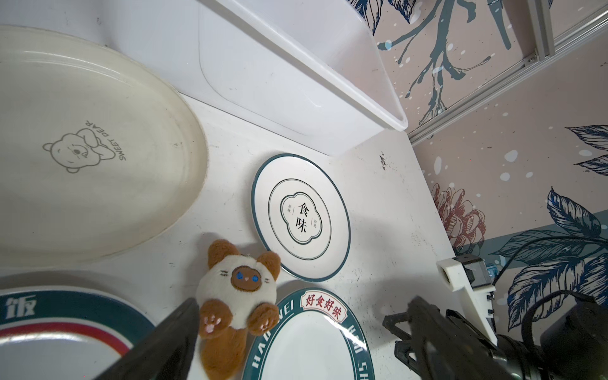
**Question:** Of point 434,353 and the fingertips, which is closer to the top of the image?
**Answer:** the fingertips

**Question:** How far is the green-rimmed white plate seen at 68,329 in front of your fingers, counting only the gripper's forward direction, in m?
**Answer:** 0.027 m

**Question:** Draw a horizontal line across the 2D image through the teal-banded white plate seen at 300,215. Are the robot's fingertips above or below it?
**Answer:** below

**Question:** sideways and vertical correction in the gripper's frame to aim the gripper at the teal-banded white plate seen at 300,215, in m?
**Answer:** 0.001 m to the right / 0.094 m down

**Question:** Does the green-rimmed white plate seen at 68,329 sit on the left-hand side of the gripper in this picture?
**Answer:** yep

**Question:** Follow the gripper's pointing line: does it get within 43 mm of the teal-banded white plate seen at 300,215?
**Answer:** nope

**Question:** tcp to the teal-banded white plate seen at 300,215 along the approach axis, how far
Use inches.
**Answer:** 8.1 in

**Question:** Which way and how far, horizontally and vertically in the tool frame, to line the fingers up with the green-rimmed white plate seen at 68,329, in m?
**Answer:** 0.155 m to the left / 0.056 m down

